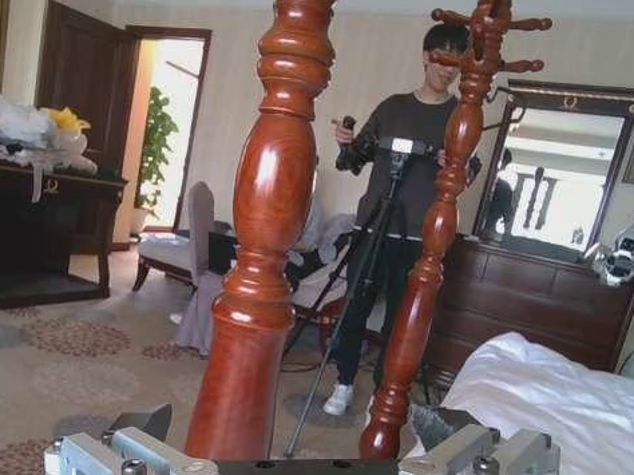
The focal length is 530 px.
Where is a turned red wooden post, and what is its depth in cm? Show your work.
Pixel: (254, 316)
Edges: (234, 204), (305, 216)
Size in the image = √((305 − 234)² + (216 − 204)²) = 72 px
Real size ≈ 7.1 cm
Distance = focal length × real size ÷ size in the image = 530 × 7.1 ÷ 72 = 52.3 cm
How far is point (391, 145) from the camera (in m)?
2.11
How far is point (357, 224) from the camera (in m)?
2.37
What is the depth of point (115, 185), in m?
3.38
